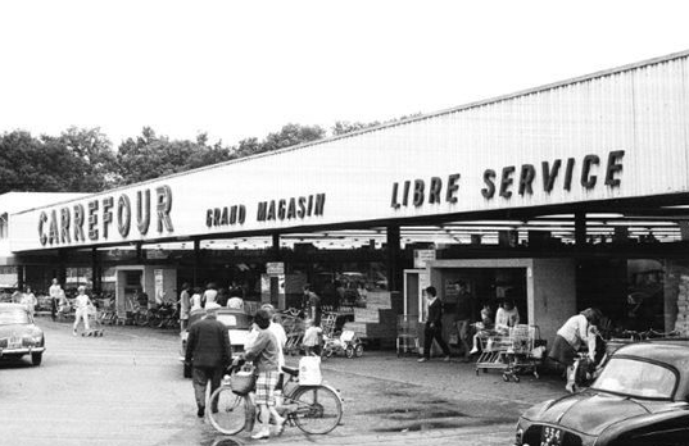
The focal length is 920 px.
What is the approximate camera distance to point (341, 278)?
156 ft

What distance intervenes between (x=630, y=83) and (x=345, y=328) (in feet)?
39.8

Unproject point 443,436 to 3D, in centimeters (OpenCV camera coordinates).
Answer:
(134, 290, 1258)

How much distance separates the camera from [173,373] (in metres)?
20.5

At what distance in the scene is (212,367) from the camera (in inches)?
536

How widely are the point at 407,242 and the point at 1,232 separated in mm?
39446

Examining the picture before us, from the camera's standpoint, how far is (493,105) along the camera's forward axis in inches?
785

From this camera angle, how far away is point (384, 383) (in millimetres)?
18442

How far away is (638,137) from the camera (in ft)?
53.7

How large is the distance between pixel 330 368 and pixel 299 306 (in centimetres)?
991

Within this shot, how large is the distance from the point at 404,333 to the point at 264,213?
734 cm

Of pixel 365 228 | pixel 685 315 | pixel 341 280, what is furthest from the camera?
pixel 341 280

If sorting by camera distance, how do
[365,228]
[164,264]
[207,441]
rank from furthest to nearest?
[164,264]
[365,228]
[207,441]

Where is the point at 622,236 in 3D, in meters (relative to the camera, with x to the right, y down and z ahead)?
(9.53, 0.46, 31.71)

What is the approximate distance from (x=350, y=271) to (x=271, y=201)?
88.3ft

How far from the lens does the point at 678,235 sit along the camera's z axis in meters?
39.7

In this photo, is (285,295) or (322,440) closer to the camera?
(322,440)

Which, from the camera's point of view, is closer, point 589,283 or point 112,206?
point 589,283

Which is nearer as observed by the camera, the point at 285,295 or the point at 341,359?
the point at 341,359

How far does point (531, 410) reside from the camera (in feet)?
32.6

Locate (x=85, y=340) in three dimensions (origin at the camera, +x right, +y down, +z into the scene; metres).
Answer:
(-8.57, 3.88, 30.51)

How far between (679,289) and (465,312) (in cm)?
602

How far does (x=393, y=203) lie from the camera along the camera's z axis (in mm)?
23589
